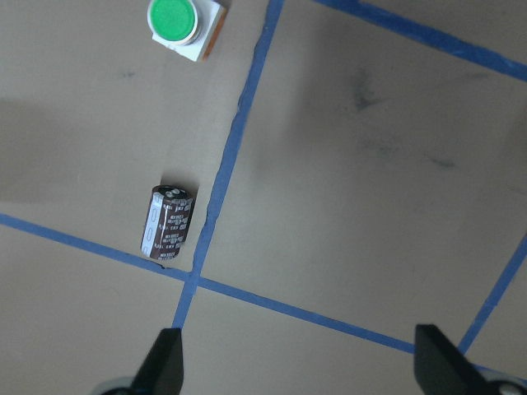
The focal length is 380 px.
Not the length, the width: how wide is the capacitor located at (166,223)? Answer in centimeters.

3.2

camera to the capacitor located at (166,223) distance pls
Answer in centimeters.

27.5

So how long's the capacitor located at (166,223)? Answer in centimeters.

5.6

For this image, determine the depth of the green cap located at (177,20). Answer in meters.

0.200

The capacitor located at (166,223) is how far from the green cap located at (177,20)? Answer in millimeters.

137

